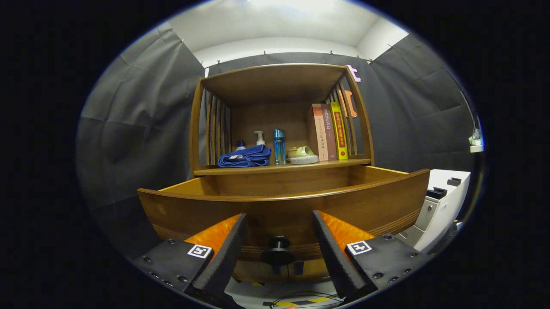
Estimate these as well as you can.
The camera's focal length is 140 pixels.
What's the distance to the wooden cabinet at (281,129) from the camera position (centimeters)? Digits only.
74.5
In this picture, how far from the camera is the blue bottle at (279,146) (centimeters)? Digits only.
69.9
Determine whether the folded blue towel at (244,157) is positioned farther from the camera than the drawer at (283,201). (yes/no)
Yes
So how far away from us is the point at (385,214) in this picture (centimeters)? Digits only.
14.8
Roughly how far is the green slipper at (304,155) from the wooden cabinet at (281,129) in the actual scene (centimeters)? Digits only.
37.5
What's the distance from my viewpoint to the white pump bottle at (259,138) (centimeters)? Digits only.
71.9
